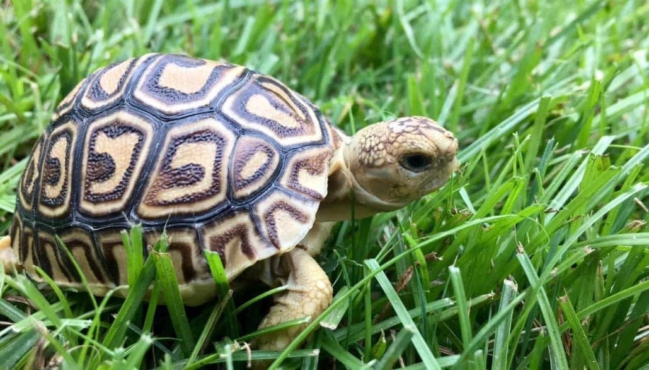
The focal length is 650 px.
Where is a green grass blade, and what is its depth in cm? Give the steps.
Position in the image: (403, 316)
Edges: (370, 259), (434, 367)
Size in pixels = sqrt((434 - 370)^2 + (367 - 259)^2) = 126 px
Physical size: about 2.6 cm
Depth = focal length * physical size / size in pixels = 650 * 2.6 / 126 = 13.4 cm
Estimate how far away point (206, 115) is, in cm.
14.8
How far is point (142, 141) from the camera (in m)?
0.147
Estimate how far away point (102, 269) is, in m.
0.148
